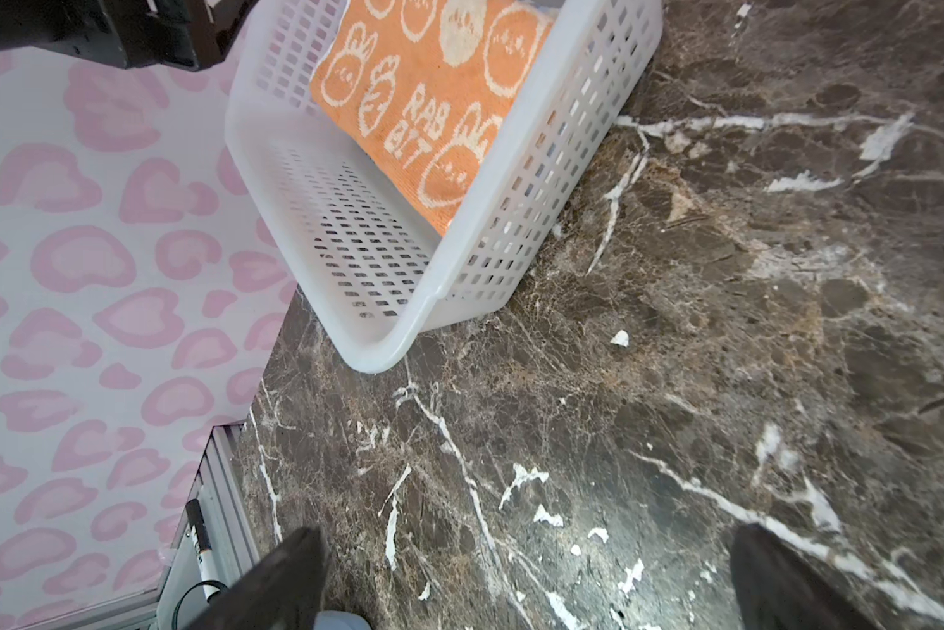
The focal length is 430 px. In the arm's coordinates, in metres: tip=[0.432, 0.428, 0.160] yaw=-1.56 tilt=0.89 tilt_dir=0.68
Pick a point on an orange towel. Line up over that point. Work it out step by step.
Orange towel: at (421, 75)
Going straight down, the gripper lands at: (702, 464)
Offset right in the image: about -0.155 m
Offset up in the image: about 0.239 m
Image right, in the arm's axes = (cos(yaw), sin(yaw)) = (cos(-1.56), sin(-1.56)) = (0.011, -1.000)
Image up, in the arm's axes = (-sin(yaw), cos(yaw)) = (1.000, 0.011)
Move = offset right * image right + offset up * image up = -0.155 * (0.011, -1.000) + 0.239 * (1.000, 0.011) = (0.237, 0.158) m
New position = tip + move = (0.432, 0.428) + (0.237, 0.158) = (0.669, 0.586) m
Length of the move = sqrt(0.237^2 + 0.158^2) = 0.285 m
Lined up to begin with (within 0.02 m)? 0.285 >= 0.02, so no
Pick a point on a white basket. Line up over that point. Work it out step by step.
White basket: at (386, 280)
Going straight down, the gripper lands at: (702, 464)
Offset right in the image: about -0.172 m
Offset up in the image: about 0.100 m
Image right, in the arm's axes = (cos(yaw), sin(yaw)) = (cos(-1.56), sin(-1.56)) = (0.011, -1.000)
Image up, in the arm's axes = (-sin(yaw), cos(yaw)) = (1.000, 0.011)
Move = offset right * image right + offset up * image up = -0.172 * (0.011, -1.000) + 0.100 * (1.000, 0.011) = (0.098, 0.173) m
New position = tip + move = (0.432, 0.428) + (0.098, 0.173) = (0.530, 0.601) m
Length of the move = sqrt(0.098^2 + 0.173^2) = 0.199 m
Lined up to begin with (within 0.02 m)? 0.199 >= 0.02, so no
